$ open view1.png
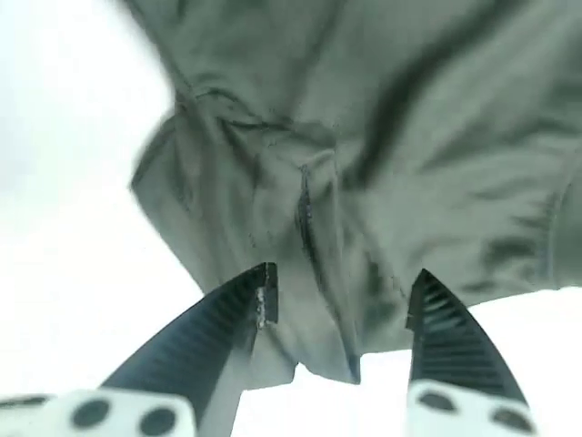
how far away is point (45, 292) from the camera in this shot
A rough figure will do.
177 mm.
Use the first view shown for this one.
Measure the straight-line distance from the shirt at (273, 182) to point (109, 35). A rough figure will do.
75 mm.
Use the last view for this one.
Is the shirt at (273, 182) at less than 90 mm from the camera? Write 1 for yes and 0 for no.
0
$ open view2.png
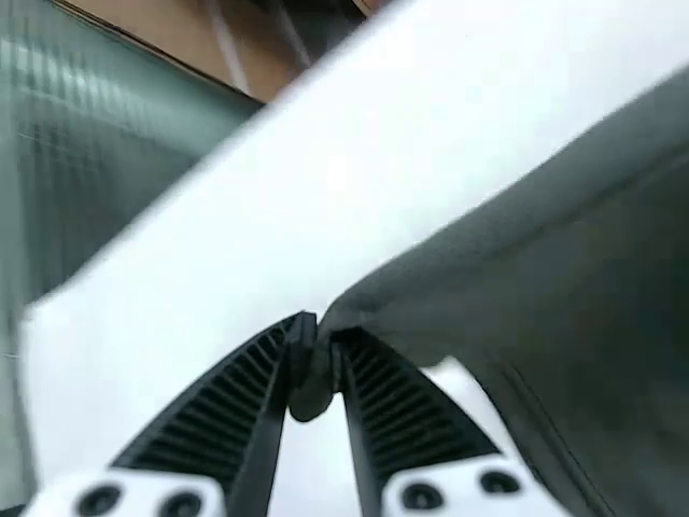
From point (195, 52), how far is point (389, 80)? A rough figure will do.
1426 mm.
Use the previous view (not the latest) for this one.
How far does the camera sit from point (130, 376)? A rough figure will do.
84 mm.
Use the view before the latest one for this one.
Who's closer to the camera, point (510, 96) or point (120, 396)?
Point (120, 396).
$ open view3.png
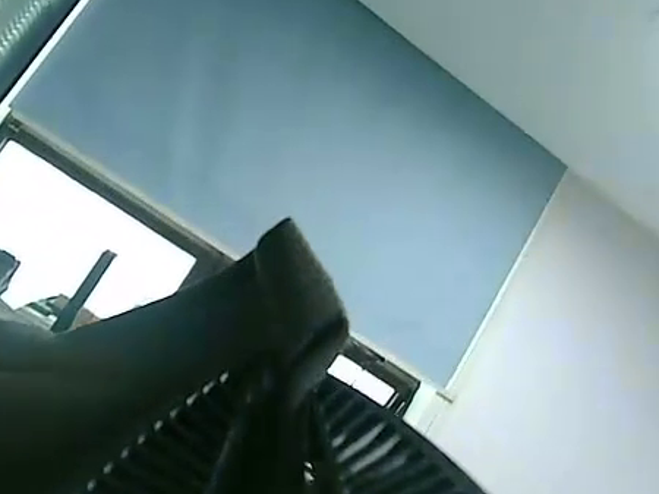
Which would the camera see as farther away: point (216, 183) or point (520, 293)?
Point (520, 293).
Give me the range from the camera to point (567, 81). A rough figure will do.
2410 mm.
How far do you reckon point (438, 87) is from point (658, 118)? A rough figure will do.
806 mm.
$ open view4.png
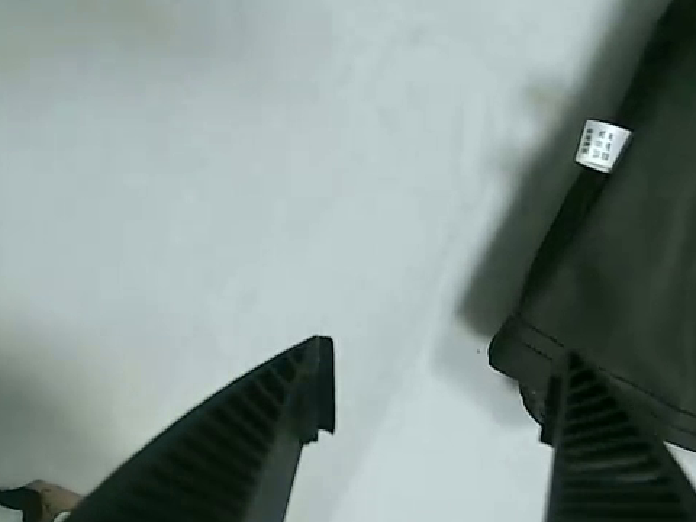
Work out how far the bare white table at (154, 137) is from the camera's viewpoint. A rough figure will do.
221 mm.
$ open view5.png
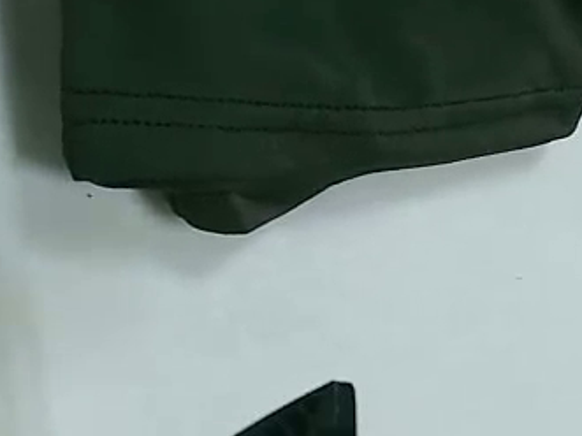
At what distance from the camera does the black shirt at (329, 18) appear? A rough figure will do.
216 mm.
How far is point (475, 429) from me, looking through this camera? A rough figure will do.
241 mm.
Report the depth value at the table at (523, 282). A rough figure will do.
254 mm.
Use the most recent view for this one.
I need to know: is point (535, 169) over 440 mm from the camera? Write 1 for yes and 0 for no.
0
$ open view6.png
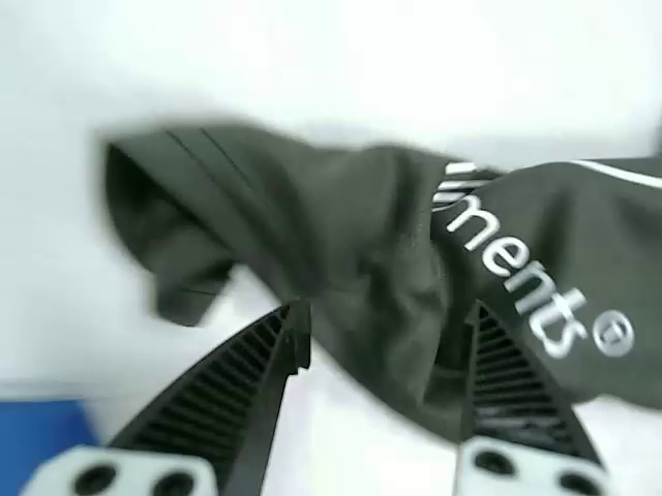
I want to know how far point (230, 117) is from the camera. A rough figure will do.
162 mm.
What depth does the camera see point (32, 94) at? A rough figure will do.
164 mm.
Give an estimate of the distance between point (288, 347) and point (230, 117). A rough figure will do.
87 mm.
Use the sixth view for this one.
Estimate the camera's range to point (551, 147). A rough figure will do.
158 mm.
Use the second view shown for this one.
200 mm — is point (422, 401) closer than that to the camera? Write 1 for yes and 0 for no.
1
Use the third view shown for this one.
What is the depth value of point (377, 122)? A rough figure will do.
2610 mm.
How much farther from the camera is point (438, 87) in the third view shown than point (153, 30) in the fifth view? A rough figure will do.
2483 mm.
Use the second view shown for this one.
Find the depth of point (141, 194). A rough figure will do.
1026 mm.
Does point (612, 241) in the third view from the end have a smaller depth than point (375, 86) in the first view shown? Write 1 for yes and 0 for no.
0
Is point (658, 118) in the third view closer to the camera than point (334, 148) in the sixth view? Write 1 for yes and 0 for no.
0
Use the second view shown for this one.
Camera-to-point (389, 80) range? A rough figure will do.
310 mm.
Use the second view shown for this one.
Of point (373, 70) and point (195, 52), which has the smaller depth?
Point (373, 70).
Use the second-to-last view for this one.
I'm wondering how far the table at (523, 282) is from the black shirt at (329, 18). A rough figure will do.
105 mm.
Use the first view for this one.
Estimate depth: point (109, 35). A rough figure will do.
140 mm.
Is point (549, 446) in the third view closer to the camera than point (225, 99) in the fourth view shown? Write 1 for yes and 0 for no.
0
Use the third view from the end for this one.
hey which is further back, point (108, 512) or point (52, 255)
Point (52, 255).
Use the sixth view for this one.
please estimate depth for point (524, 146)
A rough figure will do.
159 mm.
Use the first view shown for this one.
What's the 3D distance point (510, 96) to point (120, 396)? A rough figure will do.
155 mm.
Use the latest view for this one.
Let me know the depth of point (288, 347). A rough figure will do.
117 mm.
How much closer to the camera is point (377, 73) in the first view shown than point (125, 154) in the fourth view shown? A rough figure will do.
74 mm.
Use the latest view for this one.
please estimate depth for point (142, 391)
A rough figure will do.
202 mm.
